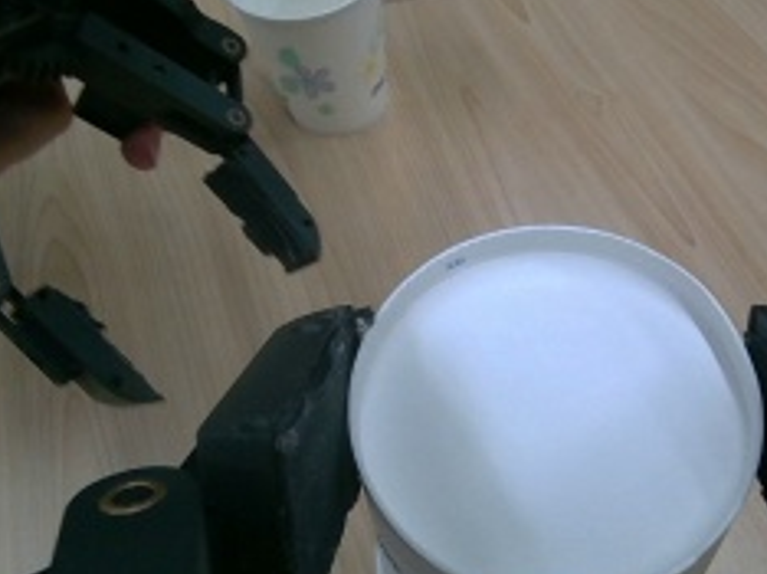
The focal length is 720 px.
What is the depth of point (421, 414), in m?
0.089
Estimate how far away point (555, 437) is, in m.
0.087
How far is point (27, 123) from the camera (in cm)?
20.1
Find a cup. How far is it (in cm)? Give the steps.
Location: (555, 391)
Edges: (362, 469), (755, 469)
Size in the image = 755 - 362 = 393 px
True size: about 4.6 cm
Depth = focal length * true size / size in the image = 720 * 4.6 / 393 = 8.4 cm
